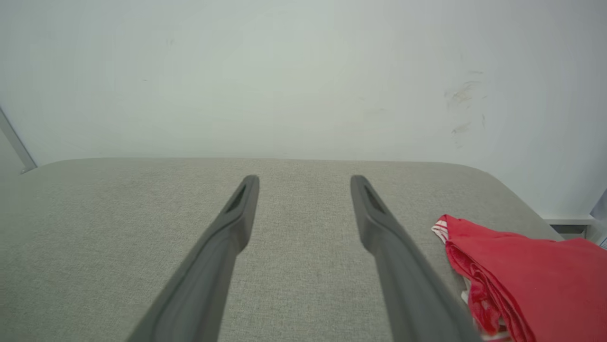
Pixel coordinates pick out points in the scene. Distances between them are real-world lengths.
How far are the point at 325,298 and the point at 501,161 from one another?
2.280 feet

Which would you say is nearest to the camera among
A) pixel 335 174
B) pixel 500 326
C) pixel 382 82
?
pixel 500 326

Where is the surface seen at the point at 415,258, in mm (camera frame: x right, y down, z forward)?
(34, 27, 68)

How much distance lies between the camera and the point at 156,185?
0.428 meters

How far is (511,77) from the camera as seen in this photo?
0.539 metres

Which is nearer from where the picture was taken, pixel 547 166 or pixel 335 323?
pixel 335 323

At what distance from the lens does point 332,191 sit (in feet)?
1.293

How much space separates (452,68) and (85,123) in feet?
3.531

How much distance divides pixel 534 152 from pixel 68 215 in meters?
1.062

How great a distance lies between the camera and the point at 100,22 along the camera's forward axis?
1.875 ft

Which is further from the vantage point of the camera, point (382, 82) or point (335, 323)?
point (382, 82)

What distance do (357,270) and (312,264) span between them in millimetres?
51

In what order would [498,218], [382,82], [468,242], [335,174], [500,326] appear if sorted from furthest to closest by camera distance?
1. [382,82]
2. [335,174]
3. [498,218]
4. [468,242]
5. [500,326]

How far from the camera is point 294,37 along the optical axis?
551 mm

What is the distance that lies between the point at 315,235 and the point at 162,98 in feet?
2.003

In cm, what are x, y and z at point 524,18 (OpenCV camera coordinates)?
(49.2, -33.1, 47.9)

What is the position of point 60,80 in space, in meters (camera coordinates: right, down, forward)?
(-0.726, -0.261, 0.656)

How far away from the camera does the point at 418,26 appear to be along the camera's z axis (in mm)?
516

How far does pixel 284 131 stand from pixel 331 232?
1.353ft

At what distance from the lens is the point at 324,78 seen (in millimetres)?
587

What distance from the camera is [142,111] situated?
2.215 feet

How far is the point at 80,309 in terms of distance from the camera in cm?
22.7

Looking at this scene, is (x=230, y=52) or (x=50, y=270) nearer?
(x=50, y=270)
